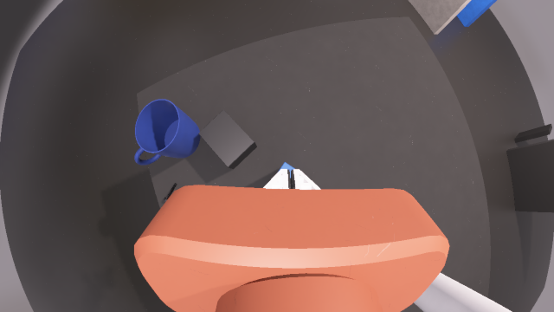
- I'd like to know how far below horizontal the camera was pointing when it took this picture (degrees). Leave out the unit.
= 83
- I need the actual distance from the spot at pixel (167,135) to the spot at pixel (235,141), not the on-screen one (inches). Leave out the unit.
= 6.6
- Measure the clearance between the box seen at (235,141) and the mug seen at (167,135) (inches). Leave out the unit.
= 0.5
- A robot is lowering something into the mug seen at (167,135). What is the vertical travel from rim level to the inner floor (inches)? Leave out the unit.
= 3.9
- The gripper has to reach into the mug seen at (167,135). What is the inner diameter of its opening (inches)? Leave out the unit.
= 3.4
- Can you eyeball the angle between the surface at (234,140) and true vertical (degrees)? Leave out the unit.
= 90
